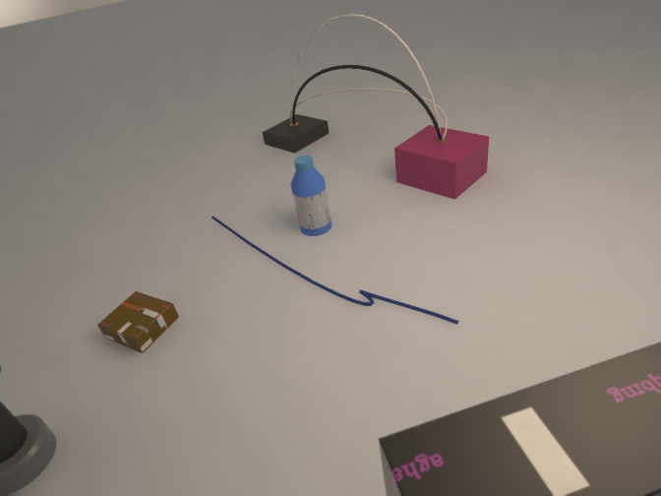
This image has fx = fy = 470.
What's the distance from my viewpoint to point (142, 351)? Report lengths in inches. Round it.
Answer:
Around 25 inches
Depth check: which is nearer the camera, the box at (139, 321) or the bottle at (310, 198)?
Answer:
The box
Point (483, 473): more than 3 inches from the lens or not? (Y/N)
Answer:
Y
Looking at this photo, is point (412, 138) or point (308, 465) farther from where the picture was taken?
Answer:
Point (412, 138)
